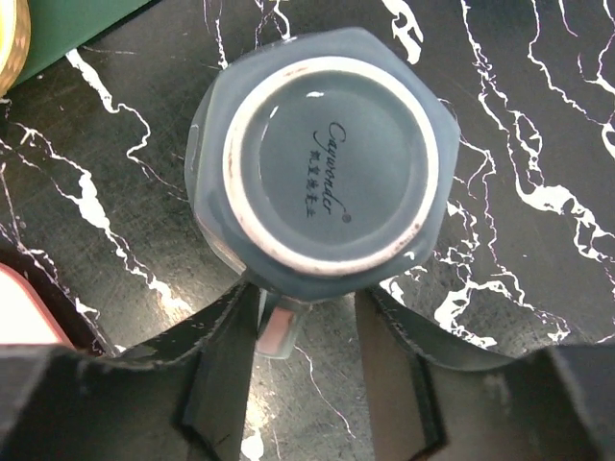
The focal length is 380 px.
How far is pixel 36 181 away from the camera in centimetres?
17.9

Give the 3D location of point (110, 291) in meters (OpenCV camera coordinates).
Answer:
(-0.102, 0.029, 0.190)

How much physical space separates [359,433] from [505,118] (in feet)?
0.630

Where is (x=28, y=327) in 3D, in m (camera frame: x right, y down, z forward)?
(-0.140, 0.046, 0.184)

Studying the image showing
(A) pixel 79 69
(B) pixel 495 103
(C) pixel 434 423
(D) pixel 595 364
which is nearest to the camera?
(D) pixel 595 364

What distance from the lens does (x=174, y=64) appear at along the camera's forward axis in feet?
0.584

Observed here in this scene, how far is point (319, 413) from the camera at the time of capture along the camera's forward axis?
8.30 inches

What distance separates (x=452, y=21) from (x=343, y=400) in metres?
0.209

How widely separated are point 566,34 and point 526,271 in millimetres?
127

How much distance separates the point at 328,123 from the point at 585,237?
203 millimetres

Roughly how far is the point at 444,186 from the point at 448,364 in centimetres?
3.8

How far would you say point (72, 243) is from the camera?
7.28 inches

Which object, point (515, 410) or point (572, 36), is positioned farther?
point (572, 36)

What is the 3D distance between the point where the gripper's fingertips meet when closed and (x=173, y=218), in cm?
8.2

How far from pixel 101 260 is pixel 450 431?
0.597 feet

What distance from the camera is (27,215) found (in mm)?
181

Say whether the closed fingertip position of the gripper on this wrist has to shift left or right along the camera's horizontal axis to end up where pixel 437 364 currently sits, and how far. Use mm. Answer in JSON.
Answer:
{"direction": "right", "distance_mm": 23}

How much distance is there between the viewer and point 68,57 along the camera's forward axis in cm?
17.3

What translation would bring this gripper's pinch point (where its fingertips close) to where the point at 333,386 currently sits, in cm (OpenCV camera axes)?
(1.4, 6.5, 6.0)

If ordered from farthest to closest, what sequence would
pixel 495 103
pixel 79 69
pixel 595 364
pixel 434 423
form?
1. pixel 495 103
2. pixel 79 69
3. pixel 434 423
4. pixel 595 364

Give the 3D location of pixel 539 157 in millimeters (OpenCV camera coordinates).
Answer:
(124, -42, 202)

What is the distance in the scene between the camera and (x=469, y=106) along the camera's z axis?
0.637ft

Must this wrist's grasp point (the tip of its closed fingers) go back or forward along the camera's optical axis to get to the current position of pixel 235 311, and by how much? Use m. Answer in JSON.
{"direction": "back", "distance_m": 0.044}

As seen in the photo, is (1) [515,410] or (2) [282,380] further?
(2) [282,380]

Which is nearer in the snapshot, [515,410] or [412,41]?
[515,410]

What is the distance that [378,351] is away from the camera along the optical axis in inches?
4.09

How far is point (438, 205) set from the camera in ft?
0.272
